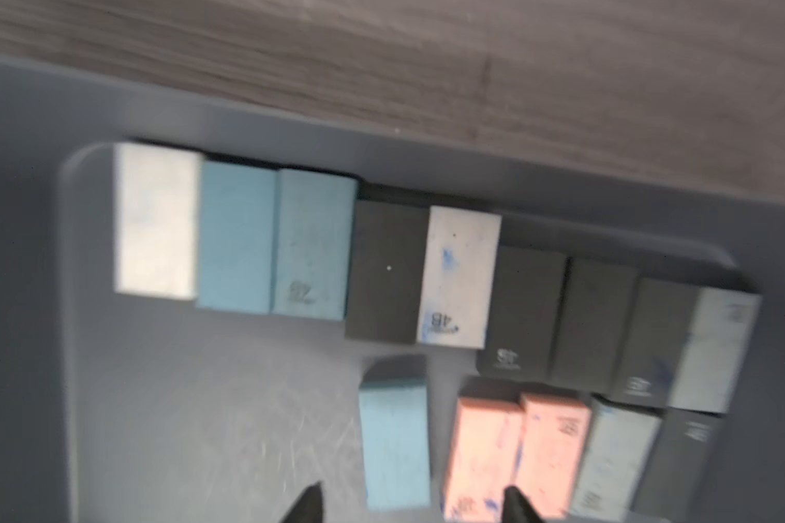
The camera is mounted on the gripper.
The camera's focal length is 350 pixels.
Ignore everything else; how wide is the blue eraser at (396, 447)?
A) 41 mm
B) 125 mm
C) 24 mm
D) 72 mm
C
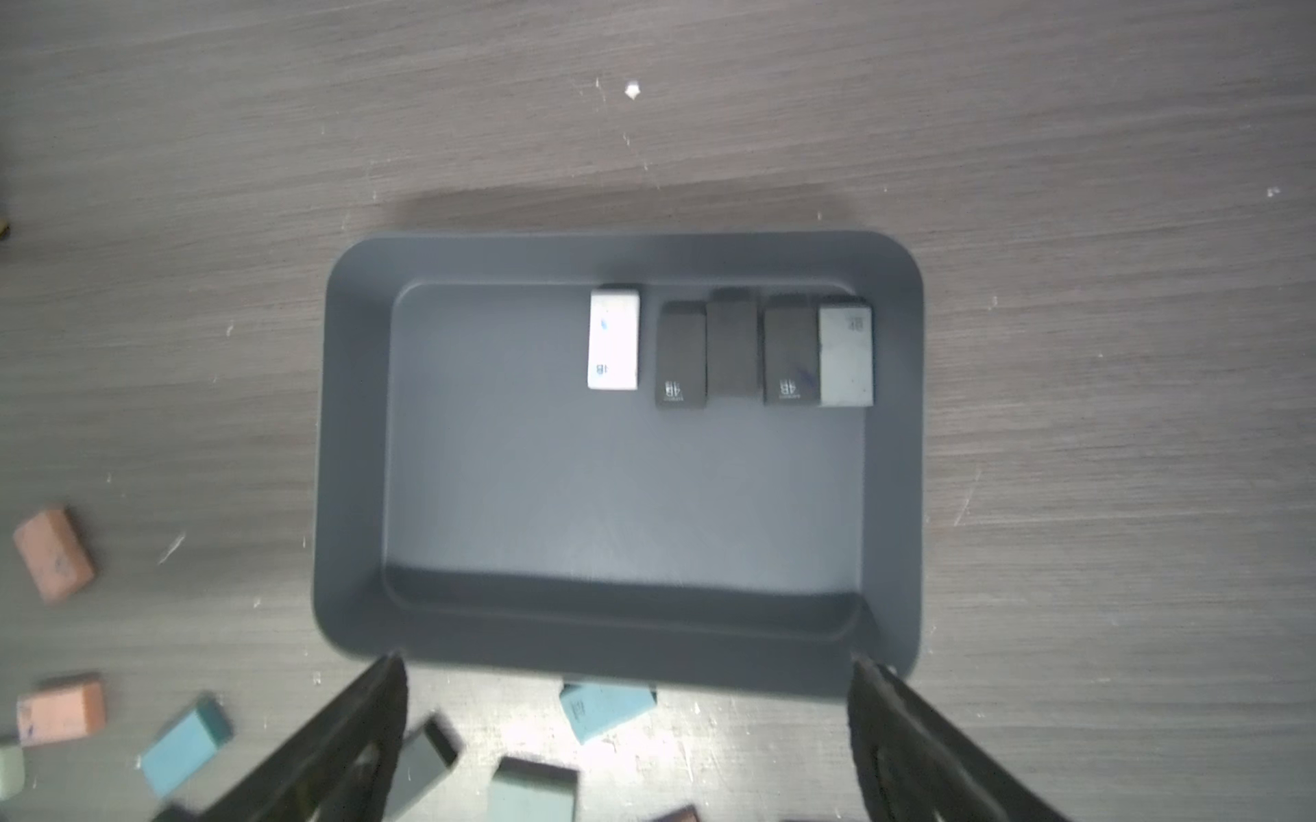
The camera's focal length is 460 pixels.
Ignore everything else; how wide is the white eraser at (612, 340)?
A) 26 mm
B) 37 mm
A
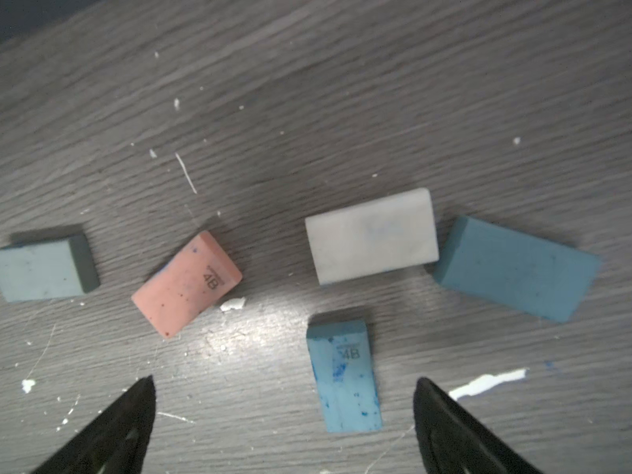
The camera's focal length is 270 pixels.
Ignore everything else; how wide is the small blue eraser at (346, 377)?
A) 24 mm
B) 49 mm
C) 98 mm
A
